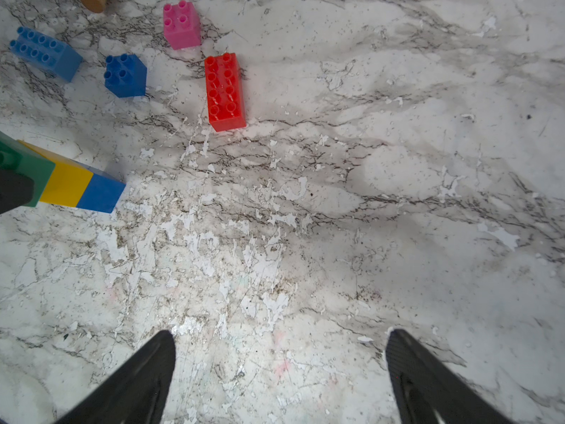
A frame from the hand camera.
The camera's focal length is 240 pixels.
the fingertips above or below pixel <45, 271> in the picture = below
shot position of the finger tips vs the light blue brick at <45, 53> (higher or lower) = lower
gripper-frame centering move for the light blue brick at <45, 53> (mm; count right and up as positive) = [-244, 114]
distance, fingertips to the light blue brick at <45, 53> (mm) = 354
